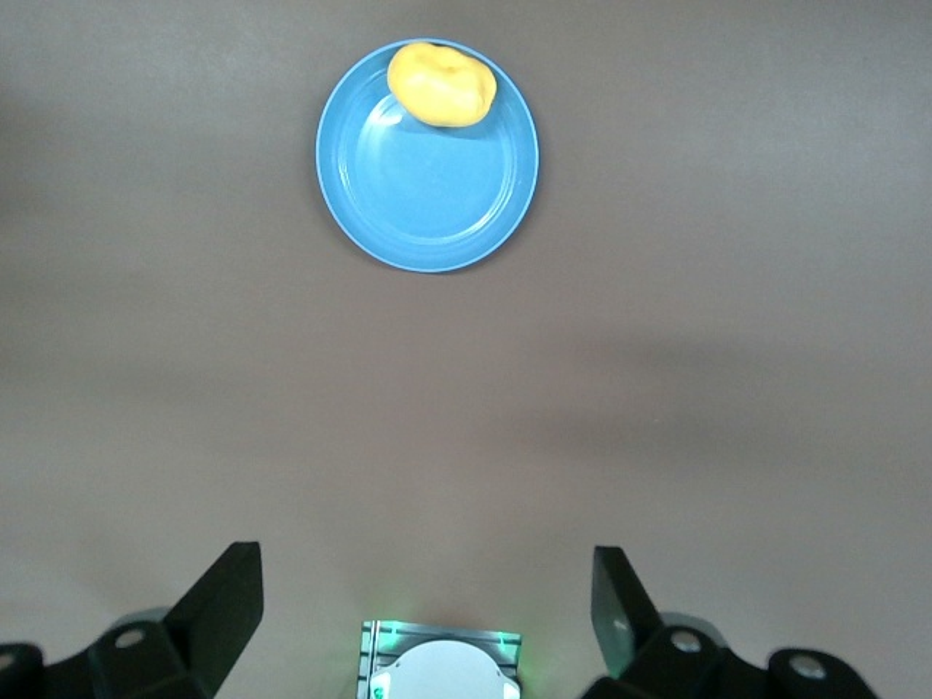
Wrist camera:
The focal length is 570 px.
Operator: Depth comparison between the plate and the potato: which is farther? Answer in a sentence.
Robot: The more distant is the plate.
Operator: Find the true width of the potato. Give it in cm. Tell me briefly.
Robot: Roughly 8.9 centimetres.
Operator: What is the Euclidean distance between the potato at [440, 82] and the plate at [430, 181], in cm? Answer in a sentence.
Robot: I get 9.3 centimetres.
